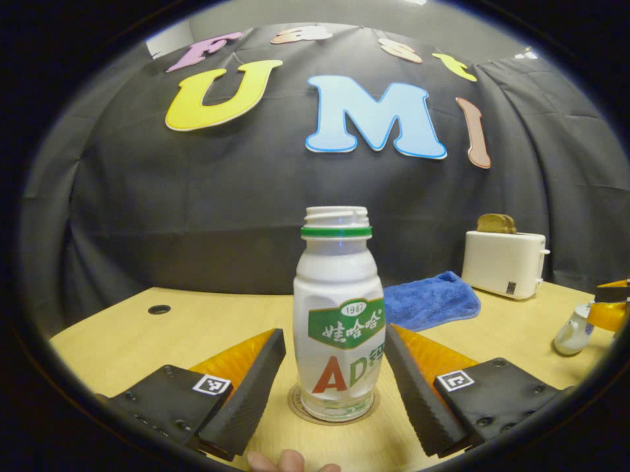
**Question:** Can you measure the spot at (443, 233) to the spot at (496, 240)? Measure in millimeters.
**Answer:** 152 millimeters

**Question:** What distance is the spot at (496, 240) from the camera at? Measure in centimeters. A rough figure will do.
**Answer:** 36 centimeters

